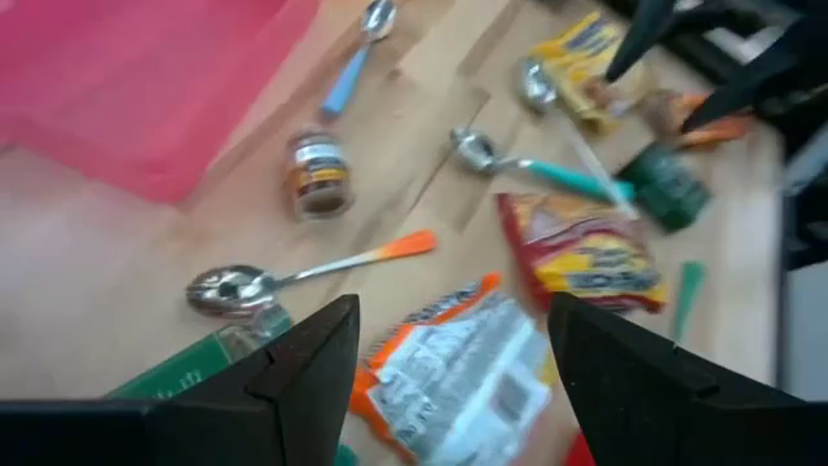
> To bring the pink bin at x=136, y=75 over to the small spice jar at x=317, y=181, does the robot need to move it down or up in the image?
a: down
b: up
a
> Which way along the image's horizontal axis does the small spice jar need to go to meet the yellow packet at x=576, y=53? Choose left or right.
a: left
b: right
b
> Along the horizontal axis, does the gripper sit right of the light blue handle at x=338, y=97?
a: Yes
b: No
a
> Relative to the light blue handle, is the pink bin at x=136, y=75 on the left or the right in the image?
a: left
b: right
a
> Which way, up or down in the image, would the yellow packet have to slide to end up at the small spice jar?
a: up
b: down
b
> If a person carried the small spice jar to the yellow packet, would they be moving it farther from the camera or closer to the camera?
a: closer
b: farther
b
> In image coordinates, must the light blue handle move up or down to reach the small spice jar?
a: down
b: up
a
